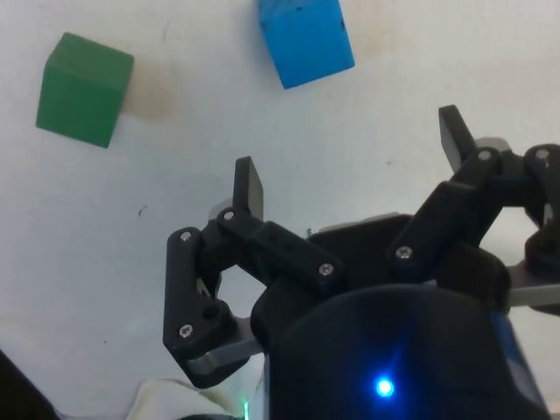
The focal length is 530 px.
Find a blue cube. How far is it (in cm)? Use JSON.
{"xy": [307, 36], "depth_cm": 32.8}
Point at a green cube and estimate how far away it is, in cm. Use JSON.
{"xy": [86, 89], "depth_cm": 34.9}
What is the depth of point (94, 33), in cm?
37.6
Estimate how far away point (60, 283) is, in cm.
55.0
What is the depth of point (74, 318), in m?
0.59
